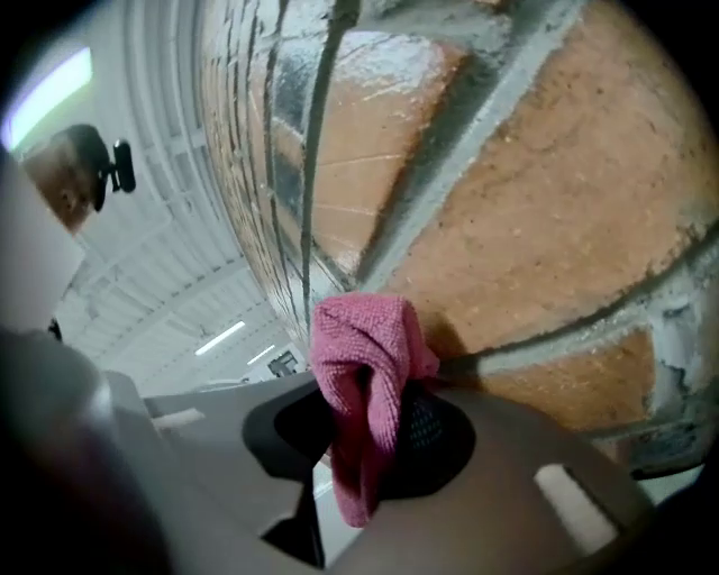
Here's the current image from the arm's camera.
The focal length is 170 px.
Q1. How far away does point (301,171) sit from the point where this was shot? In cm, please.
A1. Somewhere near 8.0cm.

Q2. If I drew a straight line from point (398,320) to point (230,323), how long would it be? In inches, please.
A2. Roughly 175.3in in a straight line.

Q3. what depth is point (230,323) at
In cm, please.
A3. It's 325.6cm away.

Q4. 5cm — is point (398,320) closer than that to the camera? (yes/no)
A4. No.

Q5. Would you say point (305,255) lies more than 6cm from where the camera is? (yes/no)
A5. Yes.

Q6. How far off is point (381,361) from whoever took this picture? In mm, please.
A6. That's 68mm.

